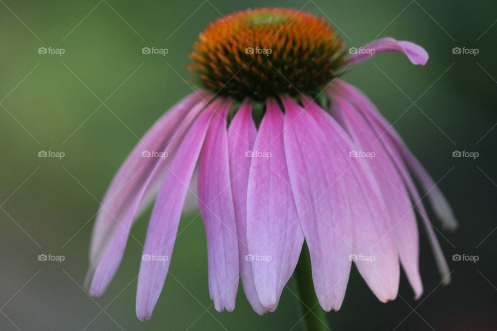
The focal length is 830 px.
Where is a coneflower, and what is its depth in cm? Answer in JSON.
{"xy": [275, 171], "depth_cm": 15.8}
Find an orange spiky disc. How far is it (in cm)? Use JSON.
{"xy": [266, 53], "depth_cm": 18.0}
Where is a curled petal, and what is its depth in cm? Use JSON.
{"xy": [391, 46], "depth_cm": 16.5}
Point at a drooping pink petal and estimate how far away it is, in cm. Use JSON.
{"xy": [169, 216], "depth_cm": 16.1}
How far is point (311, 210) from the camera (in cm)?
15.4
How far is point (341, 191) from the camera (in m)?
0.158
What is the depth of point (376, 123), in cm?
18.1
